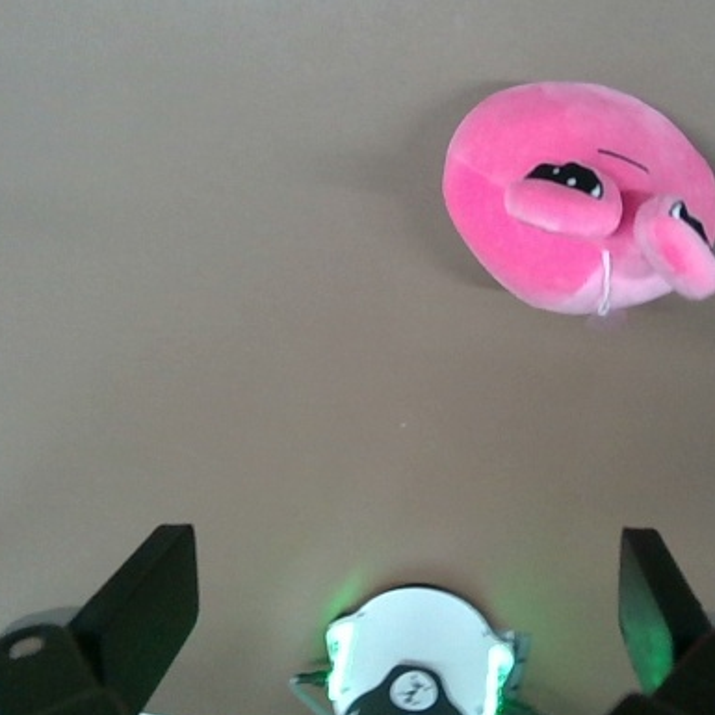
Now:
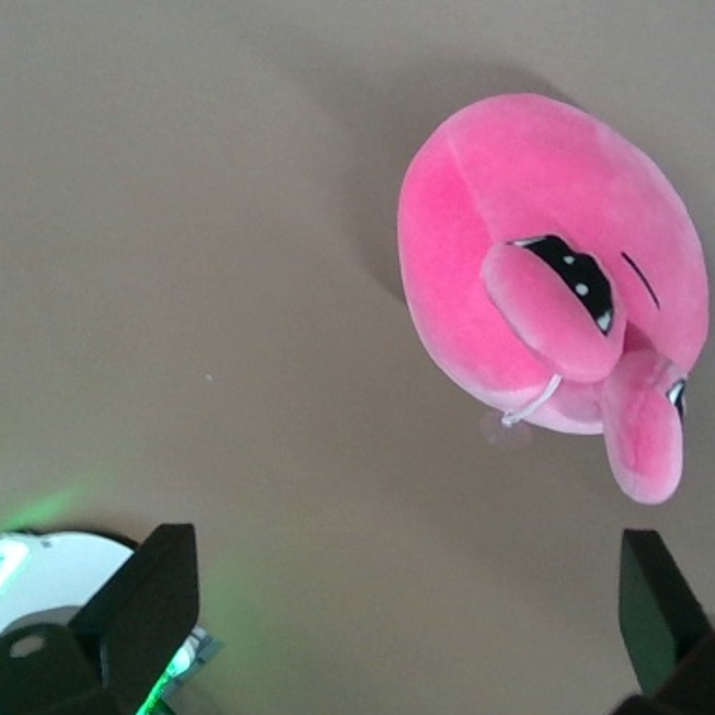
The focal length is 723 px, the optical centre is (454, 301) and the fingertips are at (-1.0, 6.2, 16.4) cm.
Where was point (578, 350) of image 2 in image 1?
[584, 214]
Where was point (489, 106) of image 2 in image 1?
[469, 118]
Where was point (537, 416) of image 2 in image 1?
[617, 294]
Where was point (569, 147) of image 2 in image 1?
[528, 108]
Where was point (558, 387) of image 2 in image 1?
[609, 260]
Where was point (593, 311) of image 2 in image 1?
[585, 189]
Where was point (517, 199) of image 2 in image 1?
[511, 160]
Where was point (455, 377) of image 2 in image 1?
[550, 305]
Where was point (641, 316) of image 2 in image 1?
[635, 182]
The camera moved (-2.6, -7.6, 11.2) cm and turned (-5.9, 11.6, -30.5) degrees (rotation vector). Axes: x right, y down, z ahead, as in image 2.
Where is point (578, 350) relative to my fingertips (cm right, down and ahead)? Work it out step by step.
Match in image 1: (584, 214)
Lens distortion: small
Without the rotation = (584, 214) rotated by (5.9, -11.6, 30.5) degrees = (489, 183)
Parallax in y = 183 − 350 = -167 px
Pixels from centre = 183 − 301 = -118 px
Depth = (focal length × move down − pixels from centre × move ahead) ÷ parallax = (723 × (-7.6) − (-118) × 11.2) ÷ (-167) = (-5494.8 − (-1321.6)) ÷ (-167) = -4173.2 ÷ (-167) = 25.0 cm
Right of the camera = (x − centre x) × depth ÷ focal length = (578 − 454) × 25.0 ÷ 723 = 4.3 cm
Down from the camera = (y − centre y) × depth ÷ focal length = (350 − 301) × 25.0 ÷ 723 = 1.7 cm
Offset = (right, down, depth) − fingertips = (4.3, 1.7, 25.0) − (-1.0, 6.2, 16.4) = (5.3, -4.5, 8.6) cm
Would closing now pinch that exact spot? no
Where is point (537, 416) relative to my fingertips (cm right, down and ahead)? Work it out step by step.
Match in image 1: (617, 294)
Lens distortion: small
Without the rotation = (617, 294) rotated by (5.9, -11.6, 30.5) degrees = (475, 268)
Parallax in y = 268 − 416 = -148 px
Pixels from centre = 268 − 301 = -33 px
Depth = (focal length × move down − pixels from centre × move ahead) ÷ parallax = (723 × (-7.6) − (-33) × 11.2) ÷ (-148) = (-5494.8 − (-369.6)) ÷ (-148) = -5125.2 ÷ (-148) = 34.6 cm
Right of the camera = (x − centre x) × depth ÷ focal length = (537 − 454) × 34.6 ÷ 723 = 4.0 cm
Down from the camera = (y − centre y) × depth ÷ focal length = (416 − 301) × 34.6 ÷ 723 = 5.5 cm
Offset = (right, down, depth) − fingertips = (4.0, 5.5, 34.6) − (-1.0, 6.2, 16.4) = (5.0, -0.7, 18.2) cm
Would closing now pinch that exact spot? no
